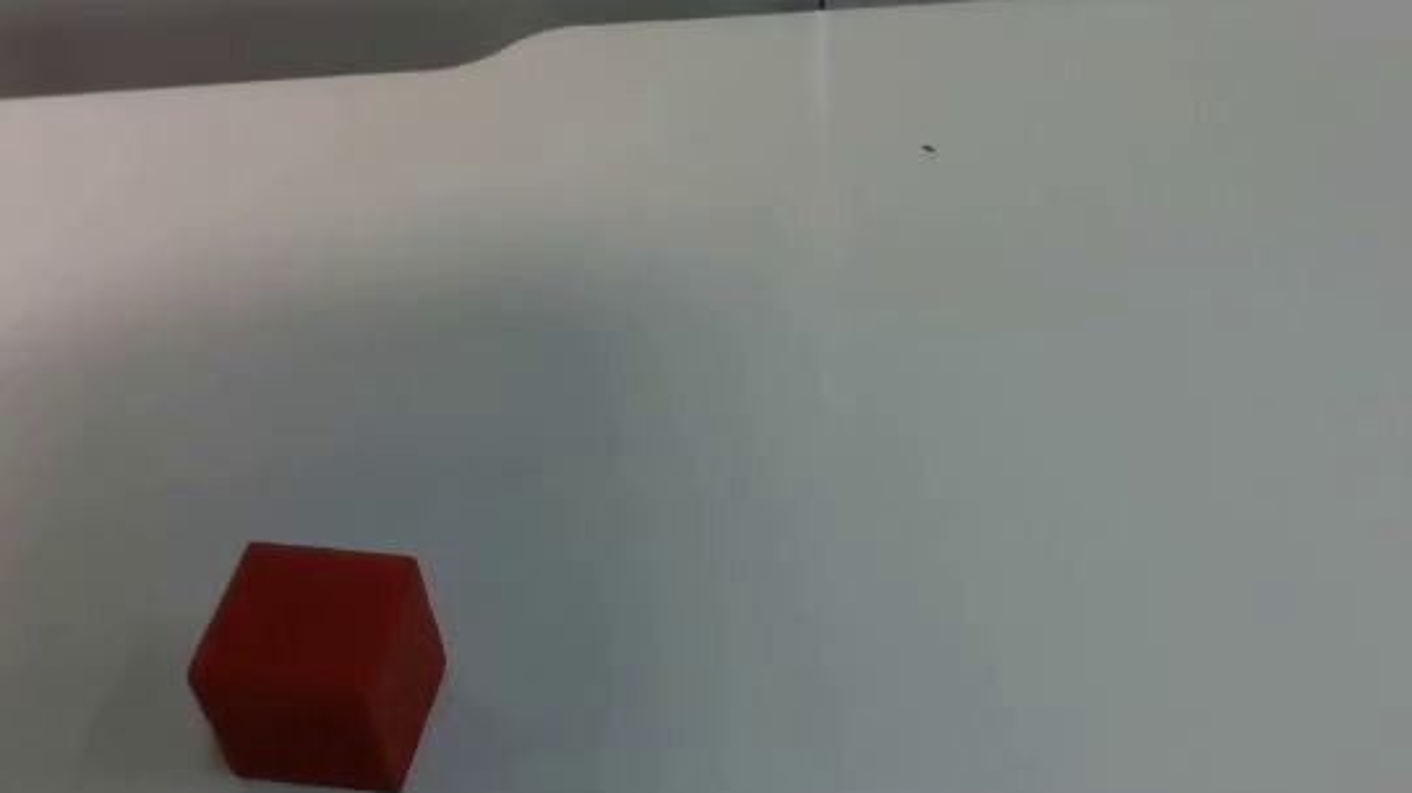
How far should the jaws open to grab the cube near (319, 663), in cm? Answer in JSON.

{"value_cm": 7.3}

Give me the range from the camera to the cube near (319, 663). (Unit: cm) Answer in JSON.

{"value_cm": 42.1}

